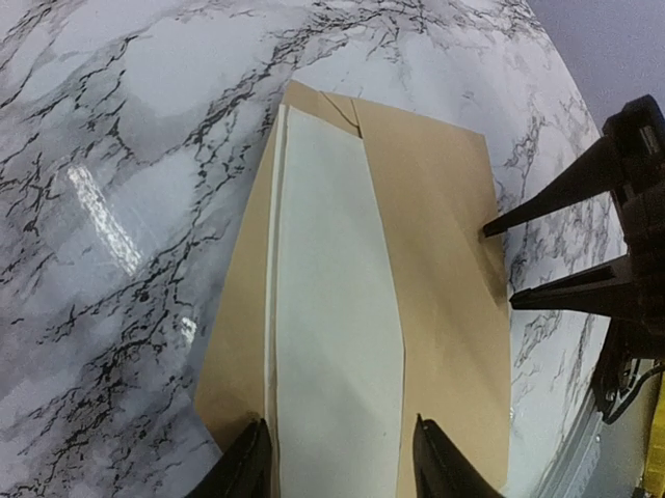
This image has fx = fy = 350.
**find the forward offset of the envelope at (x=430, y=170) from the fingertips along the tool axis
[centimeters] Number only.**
10.2

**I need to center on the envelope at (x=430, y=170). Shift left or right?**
right

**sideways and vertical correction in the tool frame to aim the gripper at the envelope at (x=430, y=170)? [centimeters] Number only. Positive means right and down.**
[4.3, -5.7]

